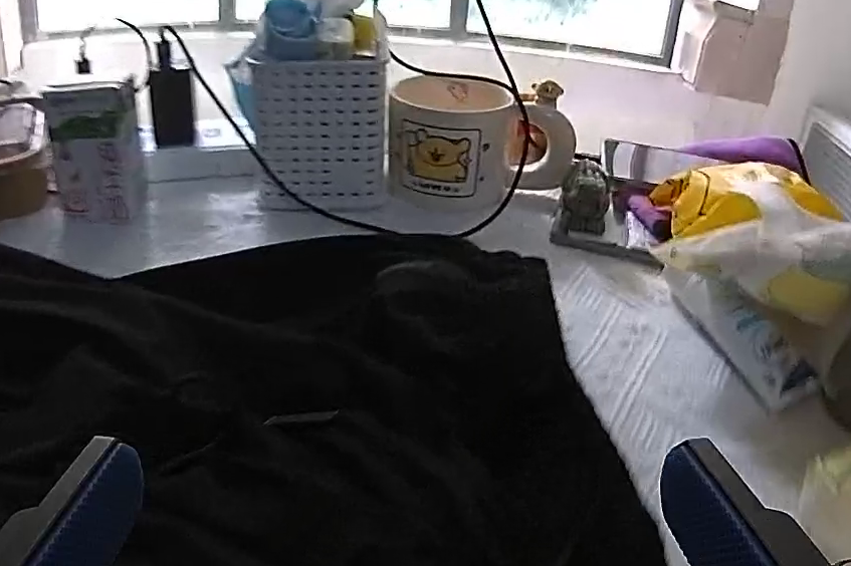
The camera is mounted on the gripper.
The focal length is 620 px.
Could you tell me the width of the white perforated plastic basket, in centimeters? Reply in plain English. 9.0 cm wide.
